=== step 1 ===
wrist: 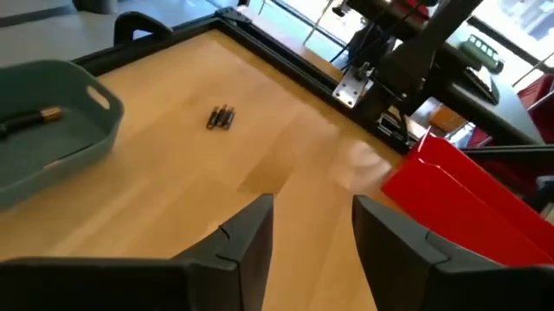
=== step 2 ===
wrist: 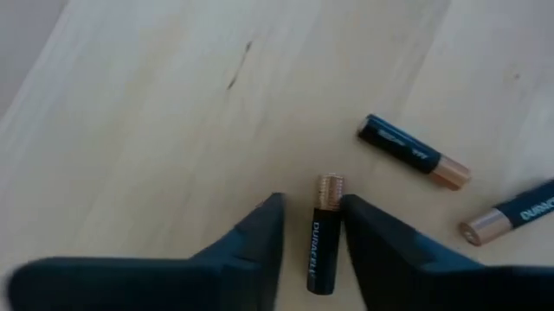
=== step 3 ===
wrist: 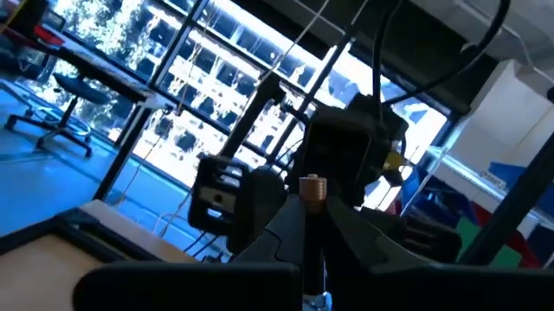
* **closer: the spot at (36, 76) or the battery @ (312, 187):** battery @ (312, 187)
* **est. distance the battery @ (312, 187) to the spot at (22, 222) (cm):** 213.7
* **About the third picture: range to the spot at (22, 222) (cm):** 158.9
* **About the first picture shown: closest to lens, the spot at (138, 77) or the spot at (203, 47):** spot at (138, 77)
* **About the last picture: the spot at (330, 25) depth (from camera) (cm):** 309.2
